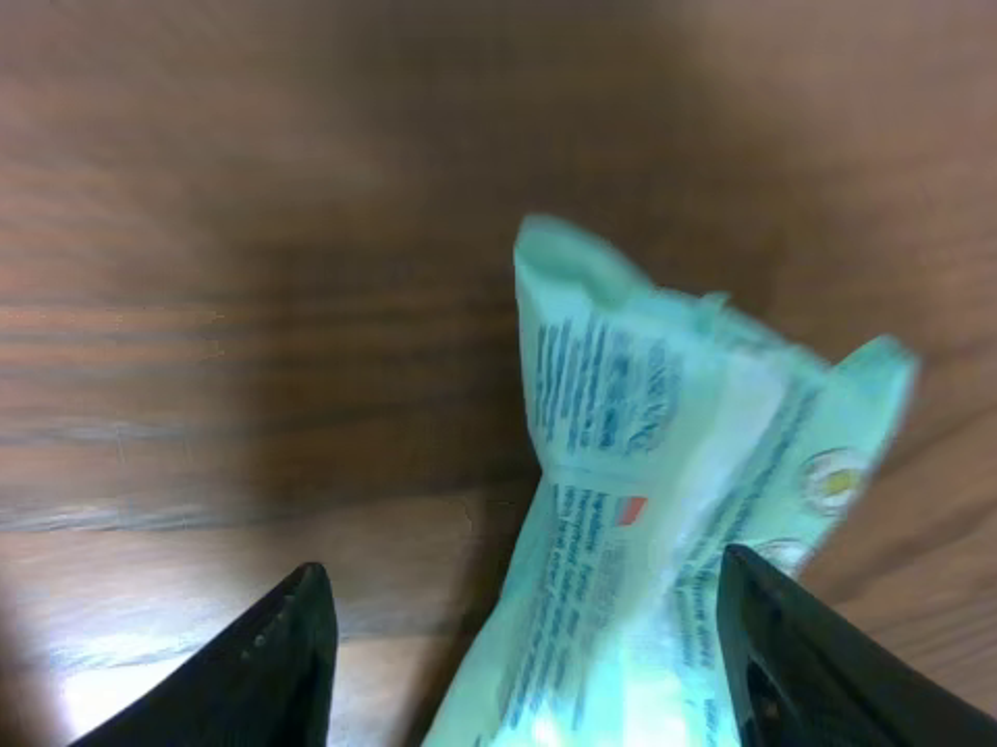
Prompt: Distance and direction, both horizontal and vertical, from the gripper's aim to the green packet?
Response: Move the gripper 0.034 m to the right and 0.014 m up.

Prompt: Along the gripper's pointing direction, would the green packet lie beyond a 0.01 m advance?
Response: yep

